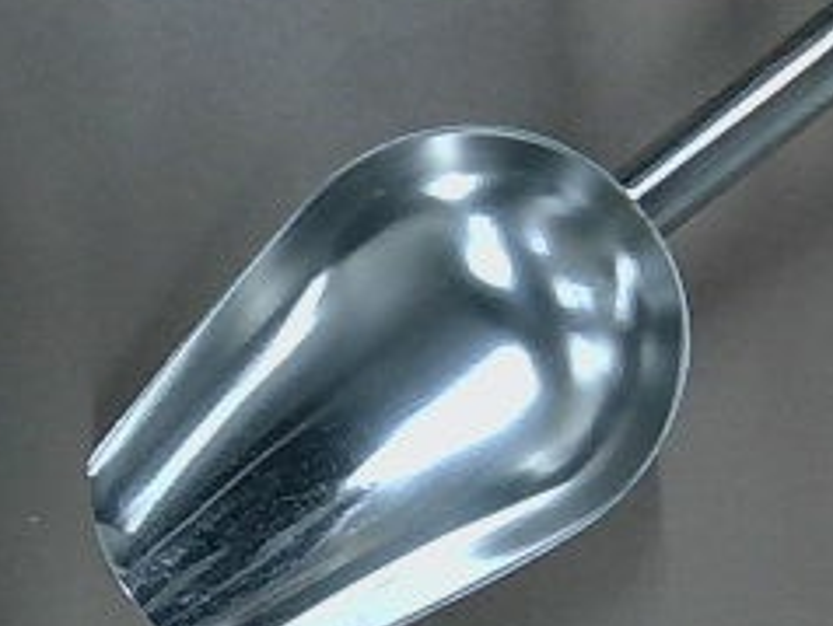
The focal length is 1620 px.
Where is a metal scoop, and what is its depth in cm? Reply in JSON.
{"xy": [435, 379], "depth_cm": 37.8}
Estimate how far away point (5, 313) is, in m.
0.41
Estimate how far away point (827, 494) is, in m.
0.40
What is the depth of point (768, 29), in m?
0.40
